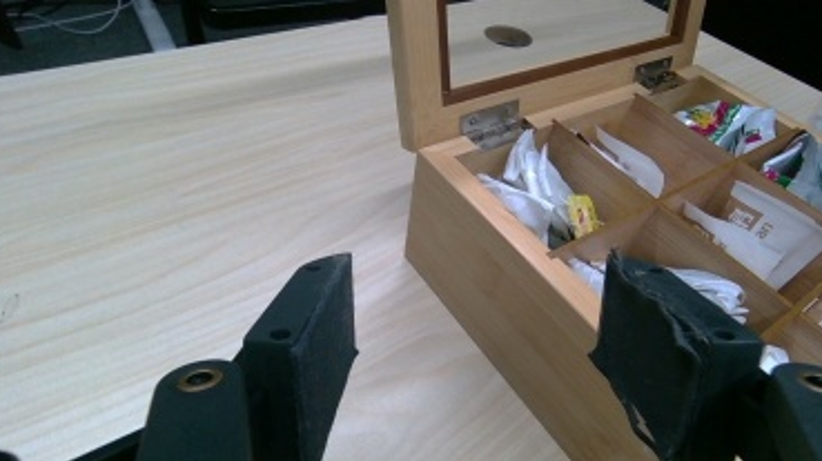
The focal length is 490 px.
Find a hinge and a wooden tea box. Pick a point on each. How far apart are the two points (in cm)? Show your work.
Hinge: pixel (488, 125), depth ≈ 24.2 cm
Wooden tea box: pixel (604, 72), depth ≈ 27.6 cm
Difference across the image ≈ 8.1 cm
Depth difference = 27.6 − 24.2 = 3.4 cm
Straight-line distance = √(difference across the image² + depth difference²) = √(8.1² + 3.4²) = 8.8 cm
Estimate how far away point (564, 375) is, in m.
0.193
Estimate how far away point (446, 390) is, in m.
0.227
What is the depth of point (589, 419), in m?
0.191
